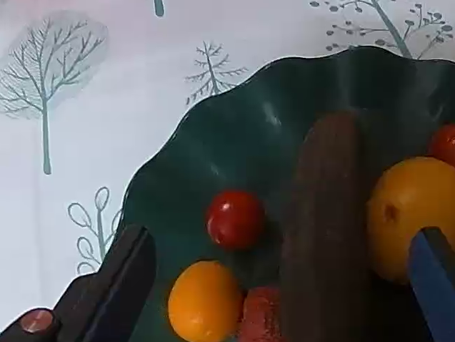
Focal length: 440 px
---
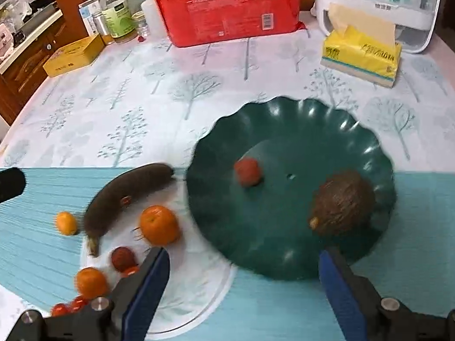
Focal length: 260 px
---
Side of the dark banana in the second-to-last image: right.
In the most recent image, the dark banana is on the left.
